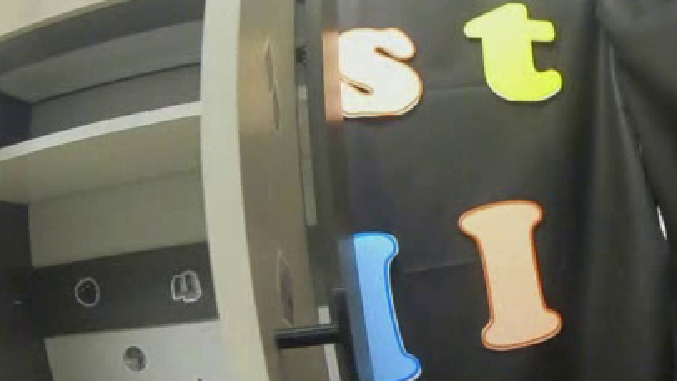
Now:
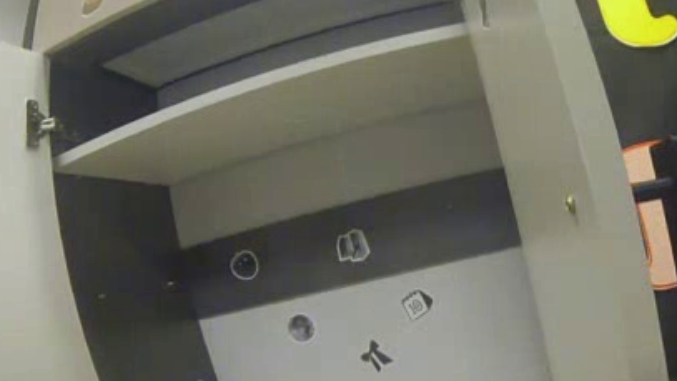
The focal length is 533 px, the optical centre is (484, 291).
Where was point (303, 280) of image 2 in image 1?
[140, 313]
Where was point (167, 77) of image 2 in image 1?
[42, 95]
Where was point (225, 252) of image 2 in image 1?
[71, 277]
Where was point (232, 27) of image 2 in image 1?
[98, 58]
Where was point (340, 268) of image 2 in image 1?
[174, 306]
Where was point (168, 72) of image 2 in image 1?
[44, 90]
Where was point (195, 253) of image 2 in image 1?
[45, 275]
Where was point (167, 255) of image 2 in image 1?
[18, 273]
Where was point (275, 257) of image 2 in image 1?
[116, 287]
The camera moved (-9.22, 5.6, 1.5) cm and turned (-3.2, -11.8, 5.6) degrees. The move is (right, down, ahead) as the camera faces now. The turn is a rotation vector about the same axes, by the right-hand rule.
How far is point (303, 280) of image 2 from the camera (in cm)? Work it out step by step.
In image 1: (140, 313)
Lens distortion: too large to triangulate
Estimated depth ≈ 72.5 cm
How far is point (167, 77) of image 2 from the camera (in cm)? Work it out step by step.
In image 1: (42, 95)
Lens distortion: too large to triangulate
Estimated depth ≈ 61.1 cm
